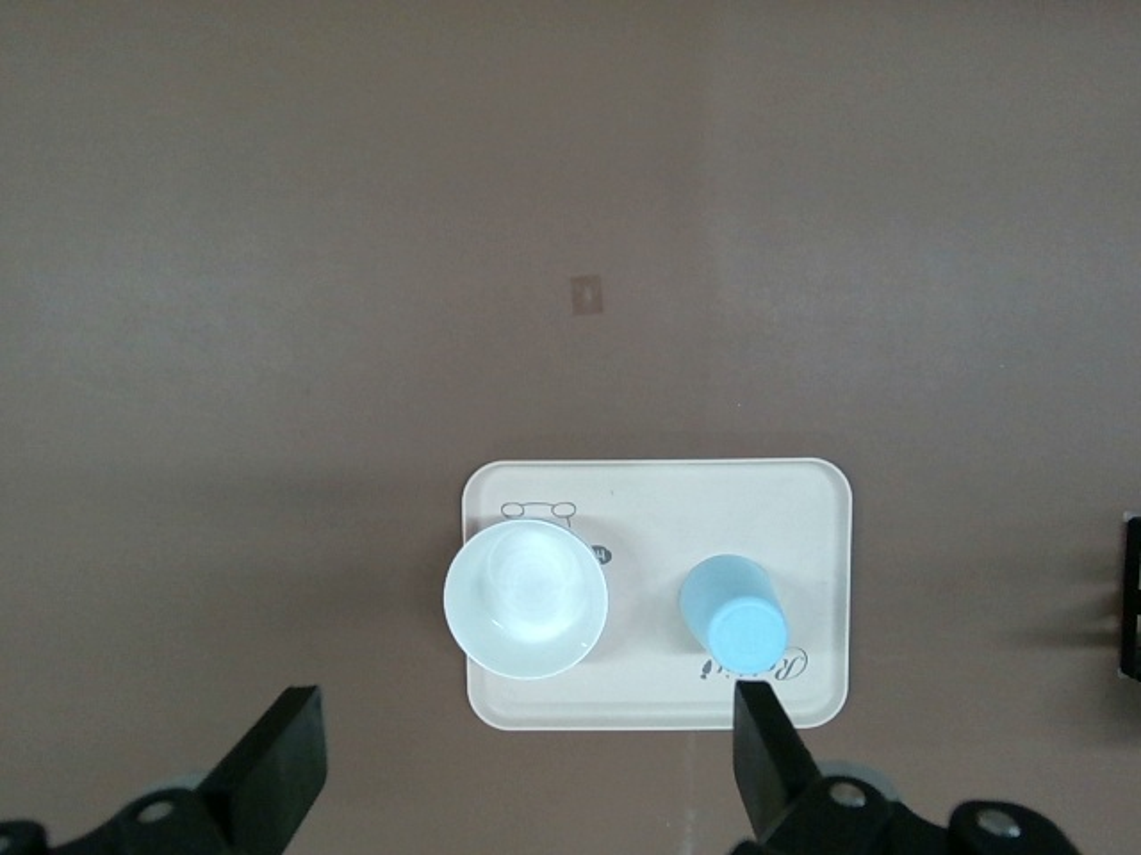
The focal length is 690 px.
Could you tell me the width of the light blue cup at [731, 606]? 6.3 cm
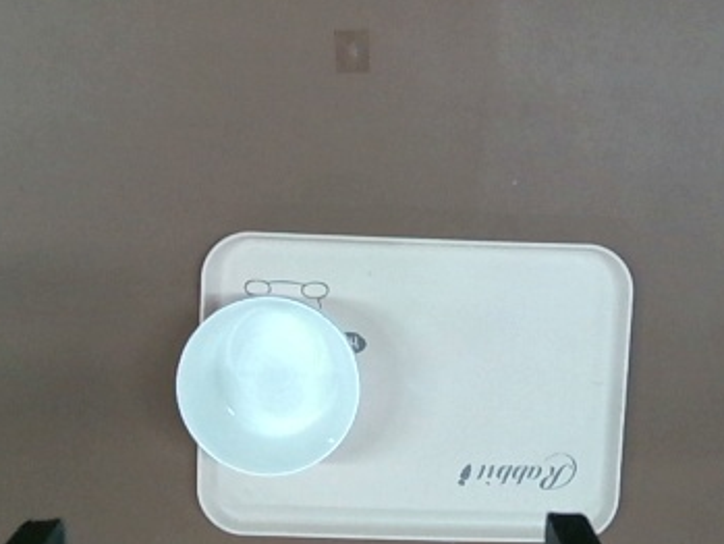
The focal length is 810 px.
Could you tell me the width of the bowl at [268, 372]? 11.9 cm
